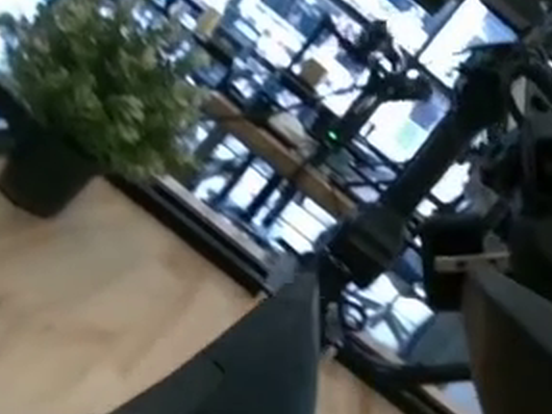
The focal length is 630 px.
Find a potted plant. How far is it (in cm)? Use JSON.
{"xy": [104, 58], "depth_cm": 55.2}
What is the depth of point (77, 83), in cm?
52.9
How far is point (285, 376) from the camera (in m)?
0.073
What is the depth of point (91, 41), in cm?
54.4
